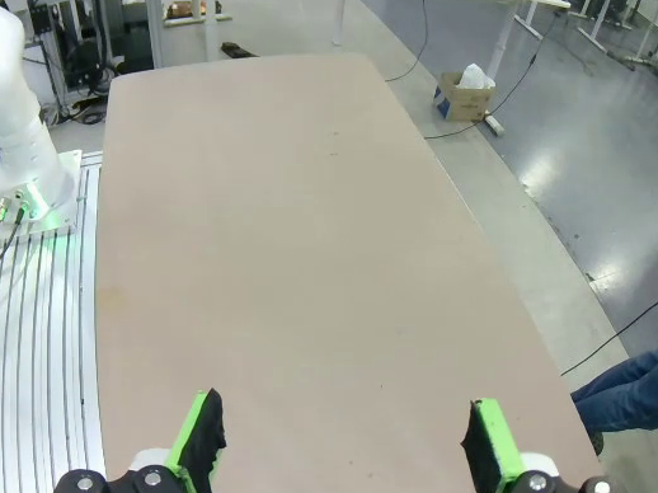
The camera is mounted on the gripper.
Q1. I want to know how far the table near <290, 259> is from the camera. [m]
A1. About 0.650 m

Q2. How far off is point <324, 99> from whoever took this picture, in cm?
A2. About 91.3 cm

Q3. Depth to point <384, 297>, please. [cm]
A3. About 62.6 cm

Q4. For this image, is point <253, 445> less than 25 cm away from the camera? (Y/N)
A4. N

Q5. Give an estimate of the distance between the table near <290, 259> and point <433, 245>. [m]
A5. About 0.224 m

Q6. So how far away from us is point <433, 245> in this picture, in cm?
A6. About 69.7 cm

